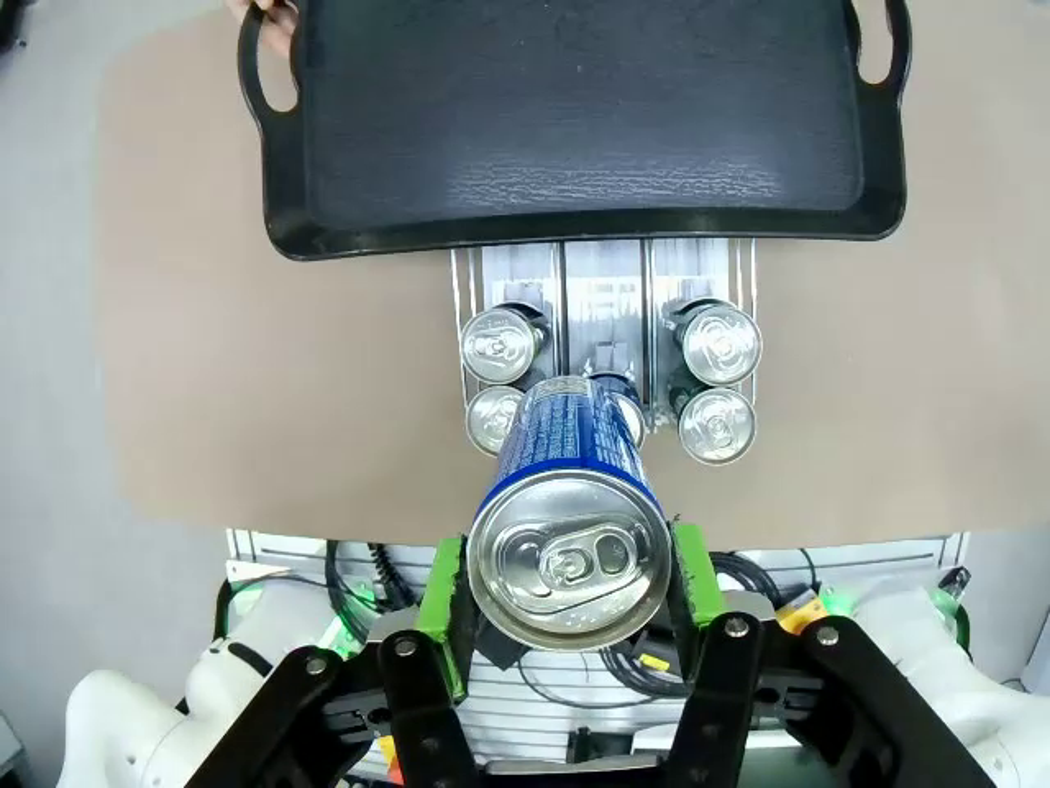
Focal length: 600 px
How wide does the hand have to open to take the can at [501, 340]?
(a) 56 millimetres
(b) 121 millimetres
a
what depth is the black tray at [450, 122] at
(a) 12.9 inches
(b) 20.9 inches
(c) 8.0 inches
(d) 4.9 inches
a
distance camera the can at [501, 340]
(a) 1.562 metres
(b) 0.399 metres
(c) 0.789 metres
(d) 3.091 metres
b
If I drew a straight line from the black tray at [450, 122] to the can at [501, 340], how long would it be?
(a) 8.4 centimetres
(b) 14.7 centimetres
b
